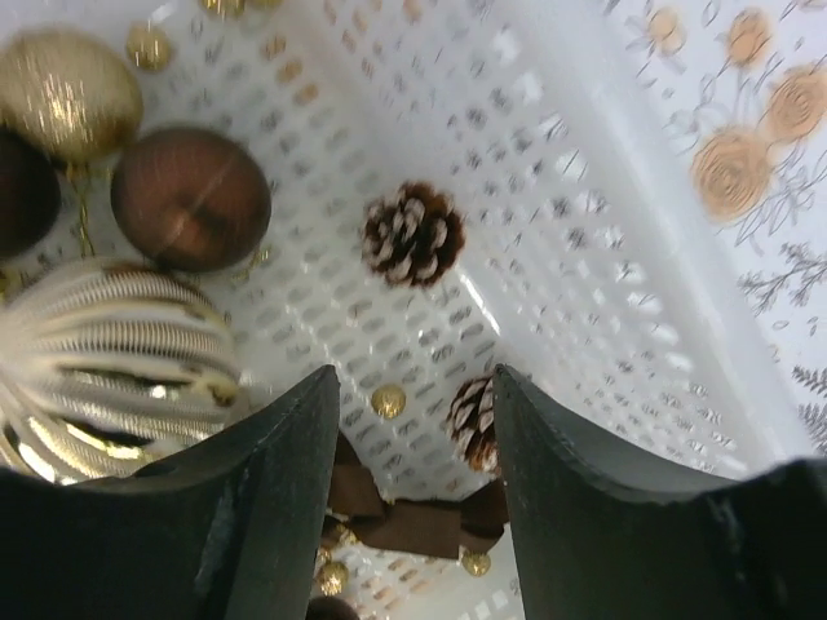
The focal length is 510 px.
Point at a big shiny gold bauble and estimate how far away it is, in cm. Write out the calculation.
Position in the image: (70, 96)
Edges: (71, 30), (71, 162)
Size in the image = 162 - 30 = 132 px
Actual size: about 3.7 cm
Distance from the camera = focal length * actual size / size in the image = 510 * 3.7 / 132 = 14.3 cm
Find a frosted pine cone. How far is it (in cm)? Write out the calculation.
Position in the image: (415, 238)
Edges: (414, 184), (414, 286)
Size in the image = 286 - 184 = 102 px
Actual size: about 3.5 cm
Distance from the camera = focal length * actual size / size in the image = 510 * 3.5 / 102 = 17.5 cm
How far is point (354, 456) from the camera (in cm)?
21.1
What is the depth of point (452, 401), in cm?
21.0
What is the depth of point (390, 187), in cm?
19.8
